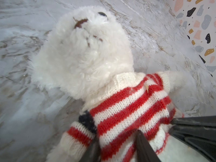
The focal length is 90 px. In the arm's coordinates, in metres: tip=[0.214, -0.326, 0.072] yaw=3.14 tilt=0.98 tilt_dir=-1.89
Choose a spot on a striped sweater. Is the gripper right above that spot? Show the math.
Striped sweater: pixel (124, 112)
Going straight down, the gripper lands at: (118, 137)
Error right in the picture ≈ -0.003 m
Error up in the picture ≈ 0.020 m
Picture right, in the arm's axes = (cos(yaw), sin(yaw)) = (cos(3.14), sin(3.14)) = (-1.000, 0.002)
Picture up, in the arm's axes = (-sin(yaw), cos(yaw)) = (-0.002, -1.000)
Move = error right × picture right + error up × picture up = -0.003 × (-1.000, 0.002) + 0.020 × (-0.002, -1.000) = (0.003, -0.020) m
Target = tip + move = (0.214, -0.326) + (0.003, -0.020) = (0.217, -0.346) m
Length of the move = √(0.003² + (-0.020)²) = 0.02022 m
Lined up (within 0.02 m)? 0.02022 ≥ 0.02, so no
